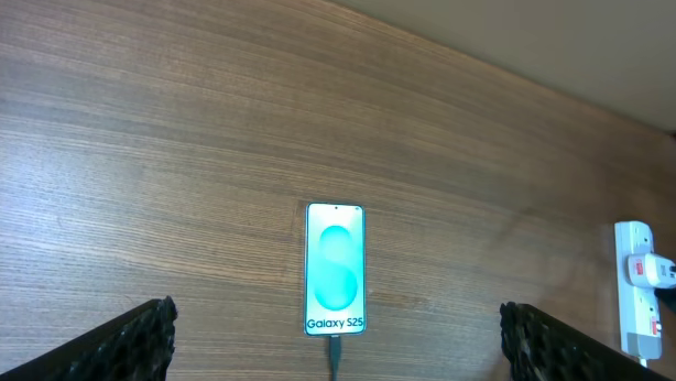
Looking through the camera, point <238, 348> is about 35.9 cm away.
Looking through the camera, point <507, 291> is about 47.8 cm away.
Looking through the camera, point <623, 291> is about 53.9 cm away.
Looking through the camera, point <533, 210> is about 52.4 cm away.
Looking through the camera, point <292, 100> is about 43.6 cm away.
